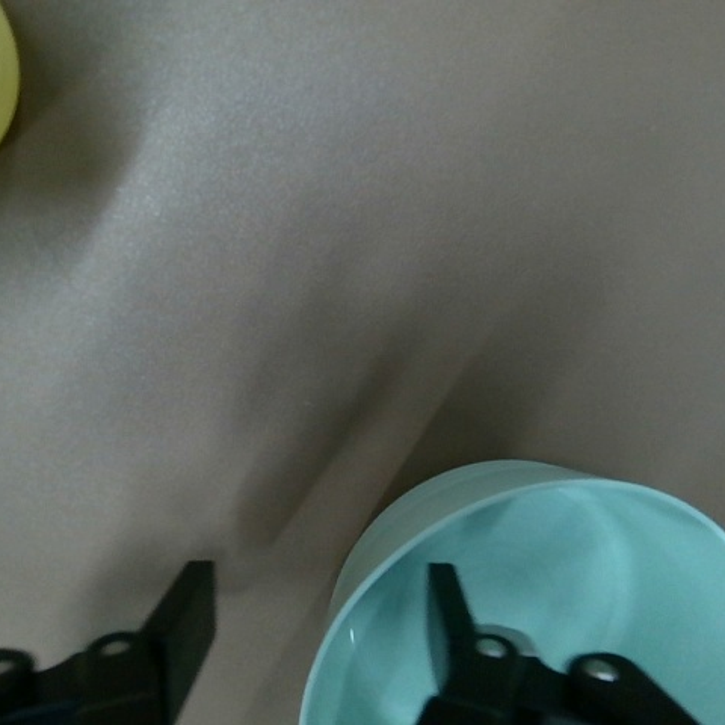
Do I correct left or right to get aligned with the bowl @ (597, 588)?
I'm going with right.

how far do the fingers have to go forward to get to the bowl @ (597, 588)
0.7 in along the approach axis.

